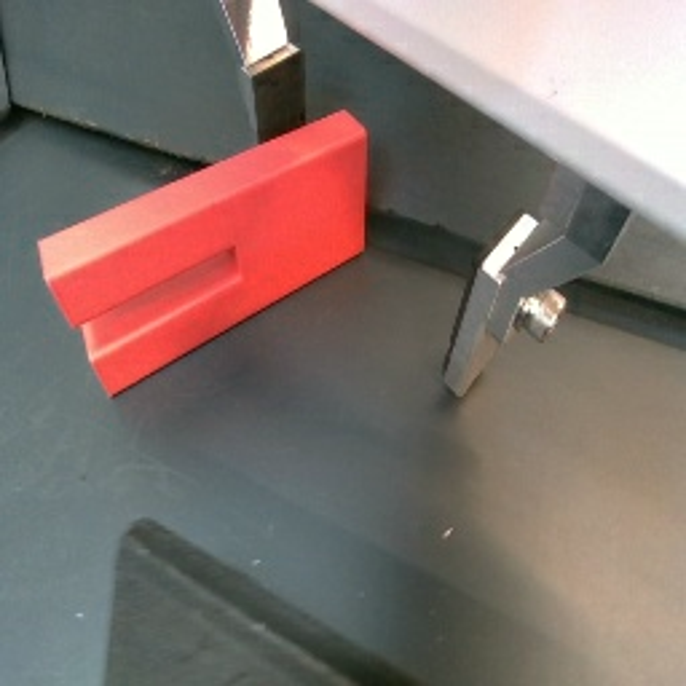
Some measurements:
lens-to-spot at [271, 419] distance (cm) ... 13.1
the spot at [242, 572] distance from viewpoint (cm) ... 10.8
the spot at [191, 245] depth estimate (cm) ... 12.5
